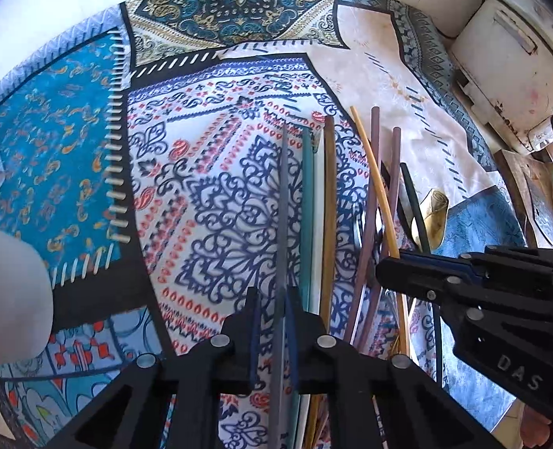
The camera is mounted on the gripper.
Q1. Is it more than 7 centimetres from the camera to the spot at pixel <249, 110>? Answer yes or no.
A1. yes

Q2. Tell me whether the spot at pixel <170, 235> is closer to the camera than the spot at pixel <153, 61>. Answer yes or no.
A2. yes

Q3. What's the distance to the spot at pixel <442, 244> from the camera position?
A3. approx. 16 centimetres

